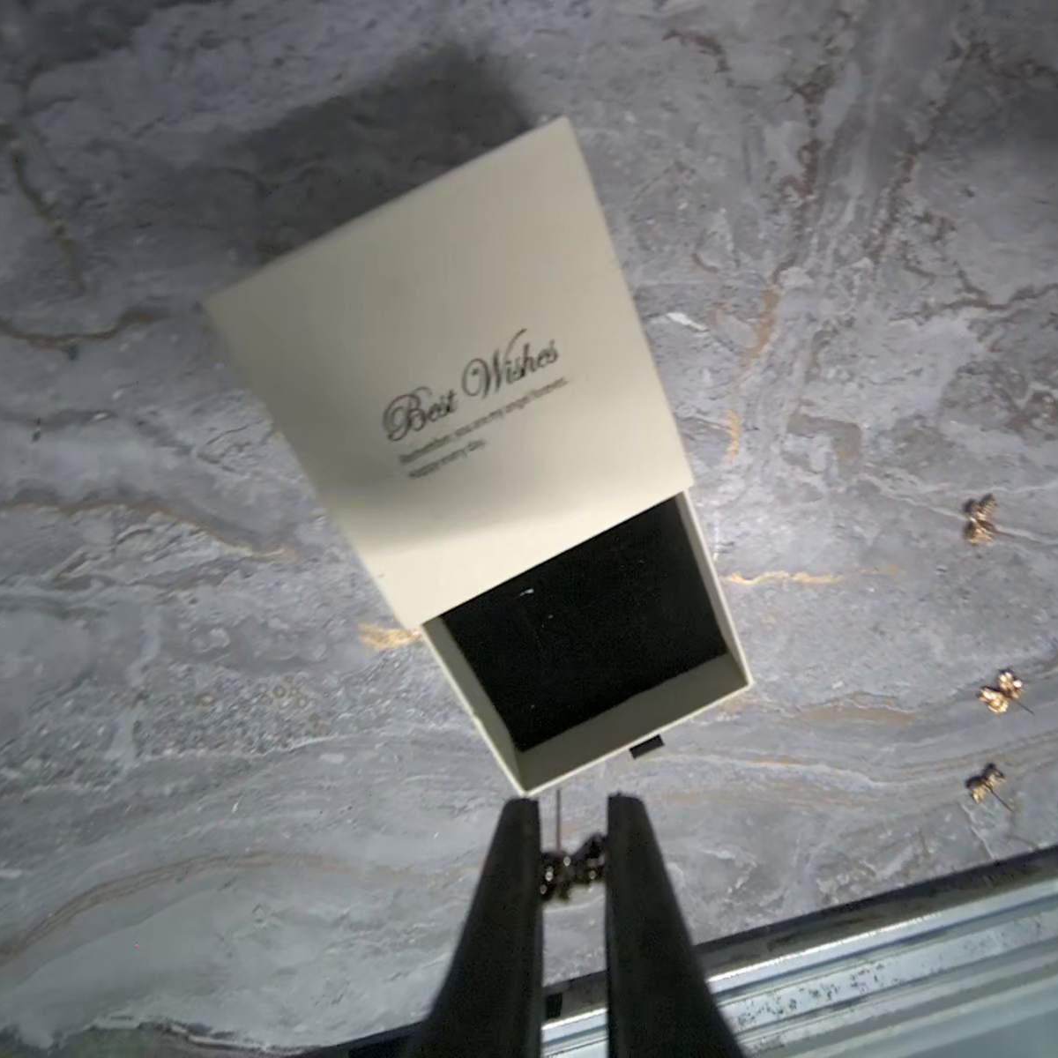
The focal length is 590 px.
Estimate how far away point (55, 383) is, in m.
0.146
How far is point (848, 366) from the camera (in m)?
0.177
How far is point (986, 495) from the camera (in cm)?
20.0
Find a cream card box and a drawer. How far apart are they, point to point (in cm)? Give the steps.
Cream card box: at (467, 367), depth ≈ 12.5 cm
Drawer: at (587, 640), depth ≈ 17.0 cm
Offset in the image plane ≈ 6.9 cm
Depth offset = 17.0 - 12.5 = 4.5 cm
Total distance = sqrt(offset in the image plane^2 + depth offset^2) = sqrt(6.9^2 + 4.5^2) = 8.2 cm
